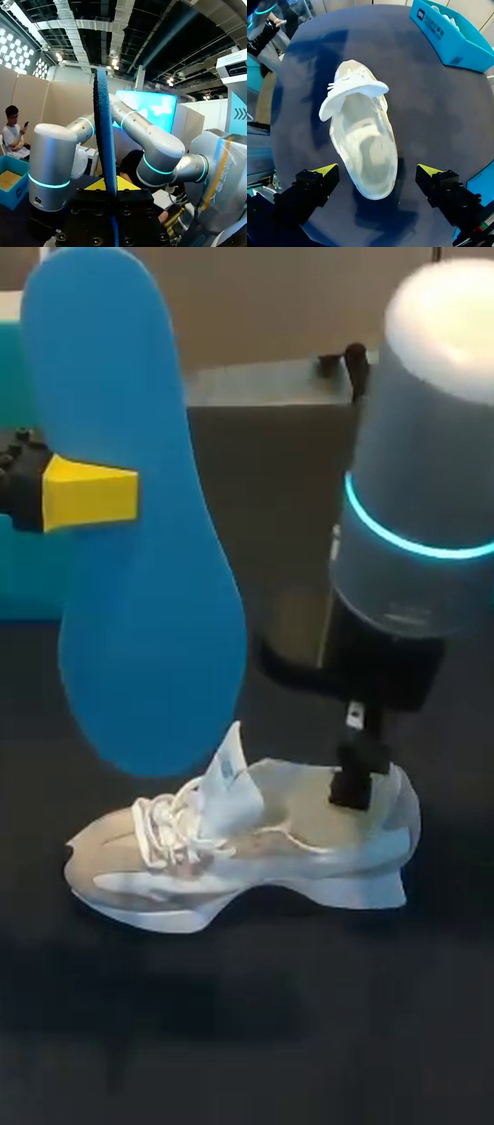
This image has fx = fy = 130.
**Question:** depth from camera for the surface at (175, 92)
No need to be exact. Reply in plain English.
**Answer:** The surface at (175, 92) has a depth from the camera of 784 cm.

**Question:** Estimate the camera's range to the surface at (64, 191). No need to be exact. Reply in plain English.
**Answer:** Looking through the camera, the surface at (64, 191) is about 22 cm away.

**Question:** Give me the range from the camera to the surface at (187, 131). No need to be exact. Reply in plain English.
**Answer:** The camera sees the surface at (187, 131) at a depth of 243 cm.

